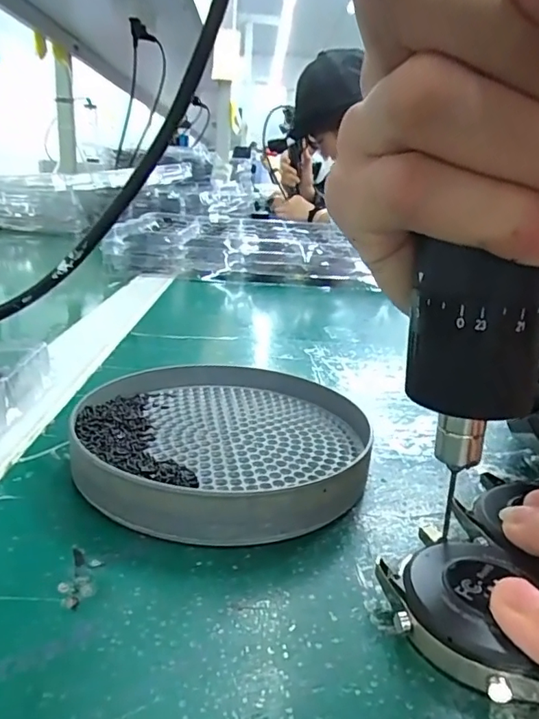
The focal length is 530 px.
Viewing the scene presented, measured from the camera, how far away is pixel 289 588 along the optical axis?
0.148m

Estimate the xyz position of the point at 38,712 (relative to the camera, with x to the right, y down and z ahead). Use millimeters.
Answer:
(-47, 73, 109)

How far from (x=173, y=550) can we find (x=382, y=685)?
0.069m

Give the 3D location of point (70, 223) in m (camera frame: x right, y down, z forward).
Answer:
(-0.358, -0.245, 0.956)

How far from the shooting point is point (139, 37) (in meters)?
1.191

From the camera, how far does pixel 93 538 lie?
16.2 centimetres

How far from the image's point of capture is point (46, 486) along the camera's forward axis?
0.188 m

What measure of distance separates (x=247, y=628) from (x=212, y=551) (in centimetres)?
3.0

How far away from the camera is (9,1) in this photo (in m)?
1.144

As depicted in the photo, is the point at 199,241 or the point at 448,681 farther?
the point at 199,241

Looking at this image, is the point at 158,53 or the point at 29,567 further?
the point at 158,53

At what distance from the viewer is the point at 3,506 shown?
17.5 cm

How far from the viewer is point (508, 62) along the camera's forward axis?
10.1 centimetres

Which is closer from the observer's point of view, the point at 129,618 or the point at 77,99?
the point at 129,618

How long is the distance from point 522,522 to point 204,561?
0.094 metres

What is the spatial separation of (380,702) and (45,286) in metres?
0.220

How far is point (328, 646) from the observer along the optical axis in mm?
131

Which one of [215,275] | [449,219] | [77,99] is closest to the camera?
[449,219]

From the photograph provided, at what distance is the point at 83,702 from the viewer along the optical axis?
11.2 cm

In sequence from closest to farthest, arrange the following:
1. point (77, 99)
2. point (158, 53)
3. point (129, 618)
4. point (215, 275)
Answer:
point (129, 618)
point (215, 275)
point (158, 53)
point (77, 99)

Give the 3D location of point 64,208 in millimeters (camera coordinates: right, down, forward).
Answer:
(-363, -267, 943)

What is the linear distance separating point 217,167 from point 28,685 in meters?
1.541
